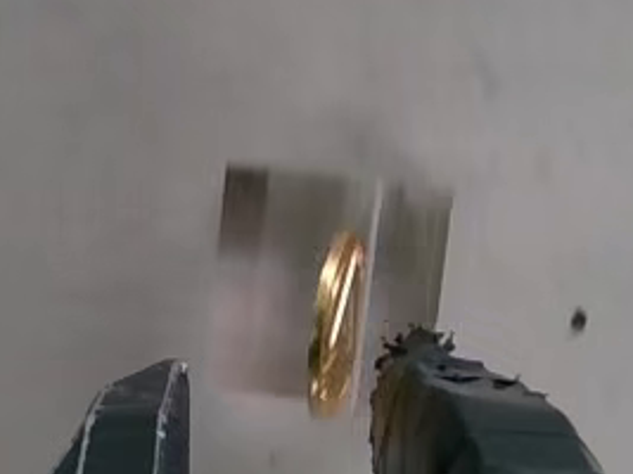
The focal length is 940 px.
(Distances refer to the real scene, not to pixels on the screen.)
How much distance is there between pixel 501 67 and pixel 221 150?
40 millimetres

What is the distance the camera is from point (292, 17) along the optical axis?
13.0 centimetres

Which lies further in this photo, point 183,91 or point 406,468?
point 183,91

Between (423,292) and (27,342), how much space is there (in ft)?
0.184

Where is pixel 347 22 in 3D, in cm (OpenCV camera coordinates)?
(0.4, -2.9, 13.1)

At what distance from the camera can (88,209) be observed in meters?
0.128

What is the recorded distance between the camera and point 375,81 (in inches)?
5.16

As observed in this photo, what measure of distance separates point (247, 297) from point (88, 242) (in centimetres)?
2.4

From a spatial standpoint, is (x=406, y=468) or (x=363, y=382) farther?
(x=363, y=382)

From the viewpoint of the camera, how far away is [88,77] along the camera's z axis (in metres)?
0.128

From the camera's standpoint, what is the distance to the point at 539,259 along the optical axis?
5.24 inches

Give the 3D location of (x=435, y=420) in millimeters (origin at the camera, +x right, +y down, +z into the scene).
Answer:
(10, 16, 84)

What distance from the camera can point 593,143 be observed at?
0.440 ft

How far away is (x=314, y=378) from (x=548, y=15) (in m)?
0.058

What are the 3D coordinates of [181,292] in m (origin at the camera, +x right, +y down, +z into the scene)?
(-0.019, 0.008, 0.128)

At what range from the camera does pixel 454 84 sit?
132 mm

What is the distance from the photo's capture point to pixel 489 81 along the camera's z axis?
133 mm

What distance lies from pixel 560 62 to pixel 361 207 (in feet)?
0.109

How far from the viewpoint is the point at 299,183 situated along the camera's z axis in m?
0.130

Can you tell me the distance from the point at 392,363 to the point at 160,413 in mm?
29
